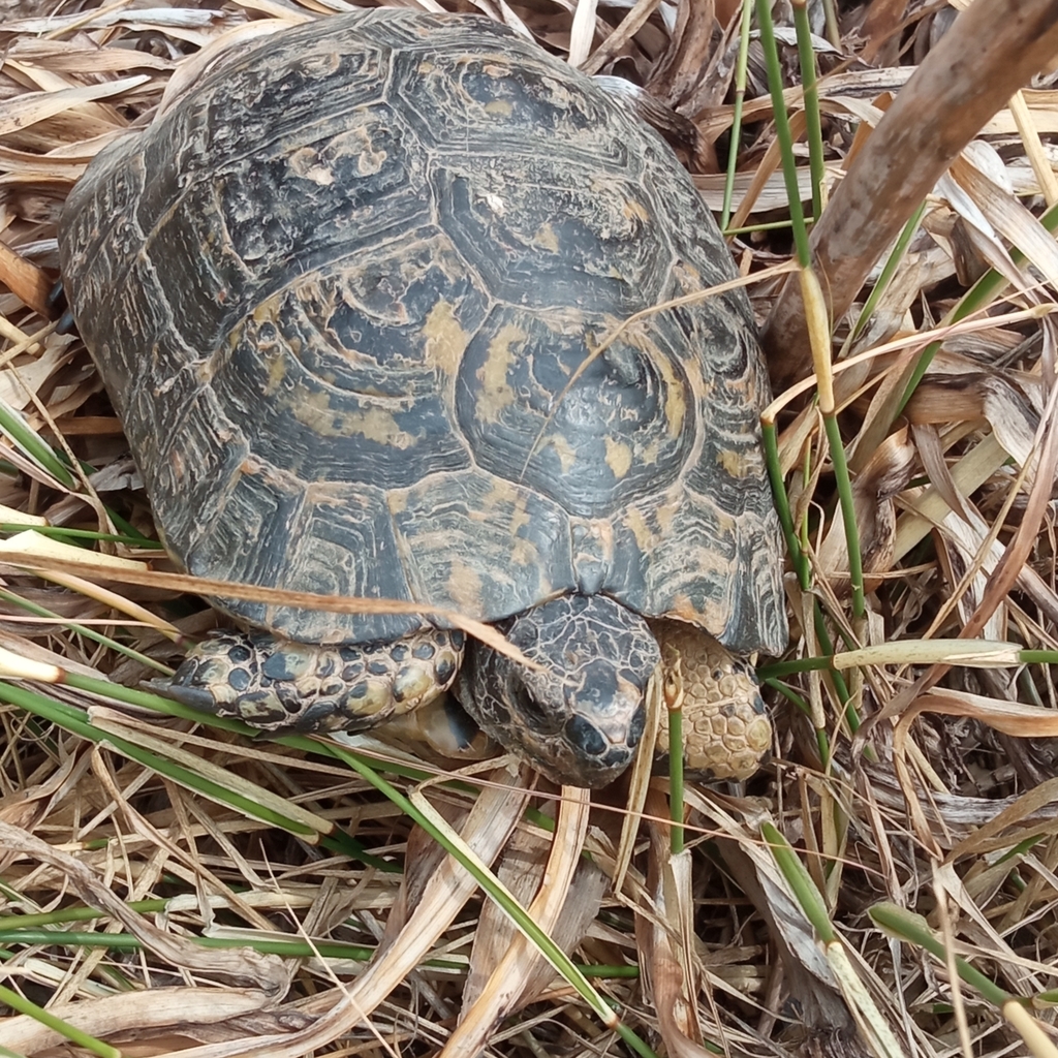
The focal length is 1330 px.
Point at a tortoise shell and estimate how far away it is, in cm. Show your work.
Location: (430, 337)
Endpoints: (101, 151), (779, 537)
Size in the image = sqrt((779 - 101)^2 + (537 - 151)^2) = 780 px
Real size: about 15.5 cm
Depth = focal length * real size / size in the image = 1330 * 15.5 / 780 = 26.4 cm
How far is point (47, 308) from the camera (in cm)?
32.2
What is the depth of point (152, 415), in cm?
28.1
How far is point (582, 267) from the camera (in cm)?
26.2
